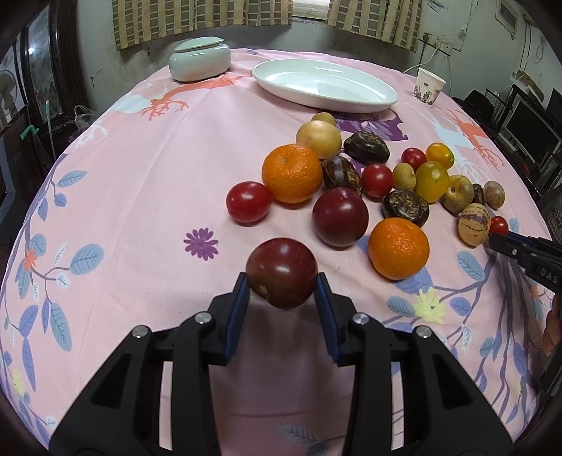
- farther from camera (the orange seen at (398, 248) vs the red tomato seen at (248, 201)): the red tomato
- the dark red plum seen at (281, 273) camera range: 10.3 centimeters
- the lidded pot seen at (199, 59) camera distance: 31.0 centimeters
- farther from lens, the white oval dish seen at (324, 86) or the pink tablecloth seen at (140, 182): the white oval dish
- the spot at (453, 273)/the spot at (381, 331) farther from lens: the spot at (453, 273)
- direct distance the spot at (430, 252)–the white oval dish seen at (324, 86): 33.3 centimeters
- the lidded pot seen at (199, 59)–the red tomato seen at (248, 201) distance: 37.2 centimeters
